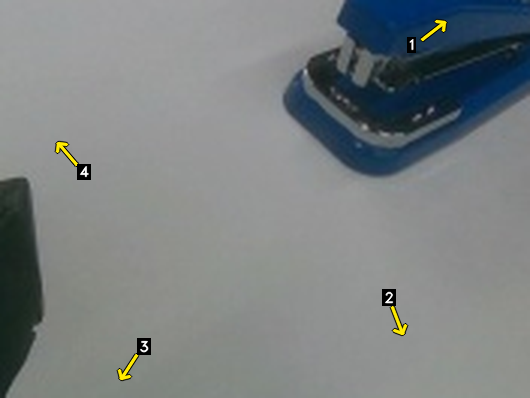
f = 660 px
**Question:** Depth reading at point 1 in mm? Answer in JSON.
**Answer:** {"result_mm": 235}

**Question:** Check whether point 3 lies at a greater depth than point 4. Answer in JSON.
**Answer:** {"result": false}

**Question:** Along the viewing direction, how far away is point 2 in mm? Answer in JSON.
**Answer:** {"result_mm": 202}

